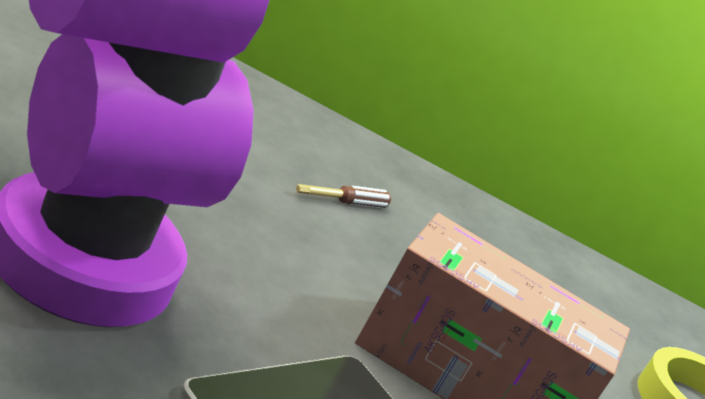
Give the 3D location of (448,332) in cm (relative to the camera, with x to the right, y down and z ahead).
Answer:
(6.4, 8.9, 86.5)

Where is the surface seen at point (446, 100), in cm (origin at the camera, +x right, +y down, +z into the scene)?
(10.2, -10.8, 141.2)

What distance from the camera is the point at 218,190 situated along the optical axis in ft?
2.558

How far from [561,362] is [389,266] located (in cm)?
20.2

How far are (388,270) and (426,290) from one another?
0.463 ft

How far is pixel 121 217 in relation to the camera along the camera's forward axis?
0.770m

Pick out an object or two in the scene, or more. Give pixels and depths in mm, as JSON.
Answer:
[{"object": "screwdriver", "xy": [351, 194], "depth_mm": 1054}]

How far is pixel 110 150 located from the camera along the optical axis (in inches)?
28.41

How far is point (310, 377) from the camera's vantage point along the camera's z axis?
2.696 feet

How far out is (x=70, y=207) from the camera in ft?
2.531

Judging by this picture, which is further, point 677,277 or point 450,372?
point 677,277

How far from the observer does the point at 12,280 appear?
0.771 meters

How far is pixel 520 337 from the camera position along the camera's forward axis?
84.9 cm

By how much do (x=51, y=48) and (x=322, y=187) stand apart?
12.92 inches

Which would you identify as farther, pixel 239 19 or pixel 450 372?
pixel 450 372

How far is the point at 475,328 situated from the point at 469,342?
0.011 metres

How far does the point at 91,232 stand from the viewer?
77.3 cm
